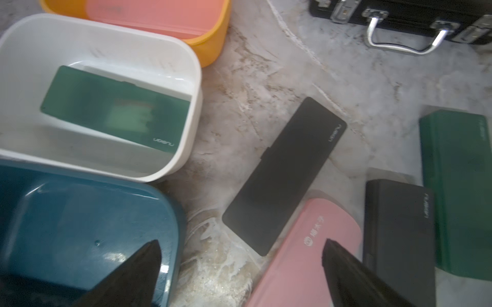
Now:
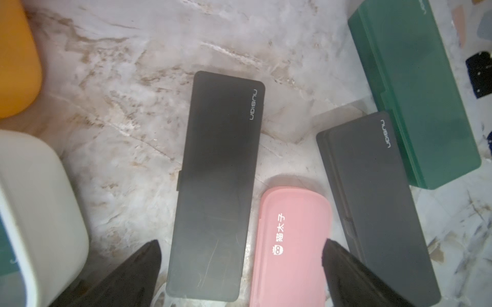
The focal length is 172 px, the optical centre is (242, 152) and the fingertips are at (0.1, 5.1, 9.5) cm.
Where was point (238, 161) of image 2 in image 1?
[309, 162]
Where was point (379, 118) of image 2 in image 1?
[424, 191]
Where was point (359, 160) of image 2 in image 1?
[397, 213]
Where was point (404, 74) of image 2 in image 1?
[455, 172]
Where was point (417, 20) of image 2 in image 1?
[475, 143]
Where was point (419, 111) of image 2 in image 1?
[462, 206]
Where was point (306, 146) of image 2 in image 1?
[356, 184]
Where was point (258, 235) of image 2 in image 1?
[296, 223]
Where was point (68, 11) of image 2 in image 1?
[247, 34]
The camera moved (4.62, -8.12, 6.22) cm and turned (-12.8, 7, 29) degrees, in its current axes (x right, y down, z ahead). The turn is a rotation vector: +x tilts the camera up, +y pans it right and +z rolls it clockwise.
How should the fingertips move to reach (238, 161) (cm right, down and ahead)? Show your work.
In image 1: (309, 162)
Lens distortion: small
Without the rotation = (309, 162) rotated by (12.8, -7, -29) degrees = (275, 97)
Shift in y = 97 − 161 = -64 px
Pixels from centre = 97 − 152 = -55 px
Depth = (focal length × move down − pixels from centre × move ahead) / shift = (172 × (-8.12) − (-55) × 6.22) / (-64) = (-1396.64 − (-342.1)) / (-64) = -1054.54 / (-64) = 16.5 cm
Right of the camera = (x − centre x) × depth / focal length = (238 − 242) × 16.5 / 172 = -0.4 cm
Down from the camera = (y − centre y) × depth / focal length = (161 − 152) × 16.5 / 172 = 0.9 cm
From the fingertips = (right, down, depth) − fingertips = (-0.4, 0.9, 16.5) − (0.1, 5.1, 9.5) = (-0.5, -4.2, 7.0) cm
Between the fingers? no
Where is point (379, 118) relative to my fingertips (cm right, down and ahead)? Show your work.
In image 1: (424, 191)
Lens distortion: small, but non-square pixels can throw off triangulation
Depth ≈ 17.3 cm
Right of the camera ≈ 13.8 cm
Down from the camera ≈ -3.2 cm
From the fingertips = (right, down, depth) − fingertips = (13.8, -3.2, 17.3) − (0.1, 5.1, 9.5) = (13.7, -8.3, 7.8) cm
Between the fingers? no
